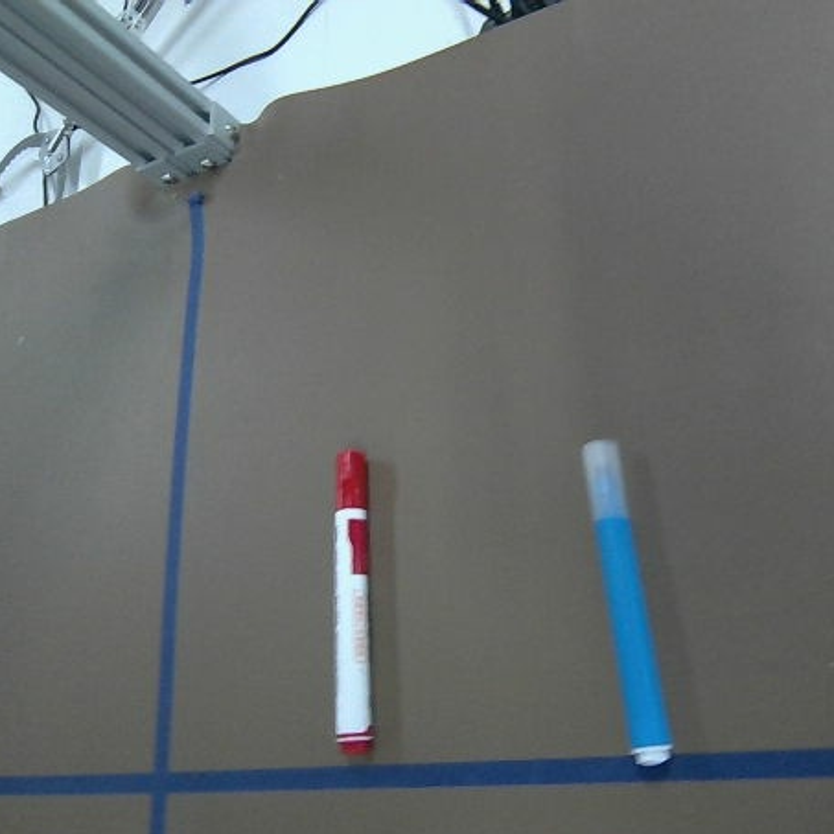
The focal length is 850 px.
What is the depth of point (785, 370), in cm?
35.7
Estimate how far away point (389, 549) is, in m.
0.416
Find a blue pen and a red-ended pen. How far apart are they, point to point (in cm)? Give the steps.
Blue pen: at (643, 691), depth ≈ 33.2 cm
Red-ended pen: at (352, 534), depth ≈ 41.2 cm
Gap in the image plane ≈ 13.9 cm
Depth gap = 41.2 - 33.2 = 8.0 cm
Straight-line distance = √(gap in the image plane² + depth gap²) = √(13.9² + 8.0²) = 16.0 cm
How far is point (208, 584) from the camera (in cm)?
45.8
